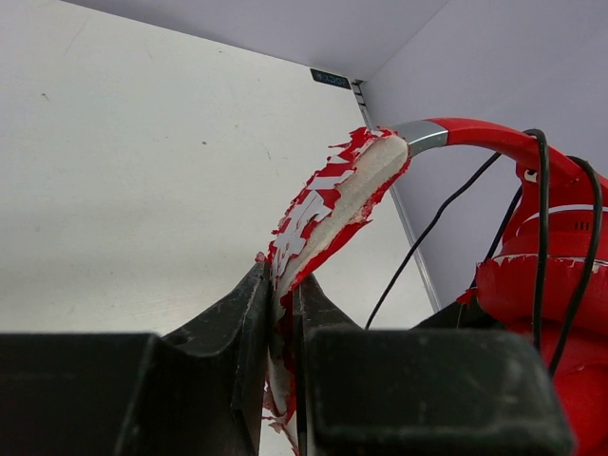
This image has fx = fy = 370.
distance from camera to the spot at (188, 108) (centimetres)?
Answer:
57.0 cm.
Depth to the ear cup at (550, 284), please. In centimetres, please.
Answer:
16.1 cm.
Q: distance between the spot at (33, 303) and the ear cup at (550, 284) (centimetres)?
Answer:
43.7 cm.
From this vantage point, how far off is the spot at (180, 55) (centimetres)?
Answer:
59.9 cm.
The spot at (123, 27) — depth (centimetres)?
Answer:
55.8 cm.
Is the spot at (252, 288) nearer to the point the photo was taken from than the spot at (62, 128)?
Answer:
Yes.
camera to the spot at (265, 104) distance pls
In centimetres, please.
Answer:
66.7 cm.
the depth at the spot at (33, 303) (centimetres)?
Answer:
37.5 cm.
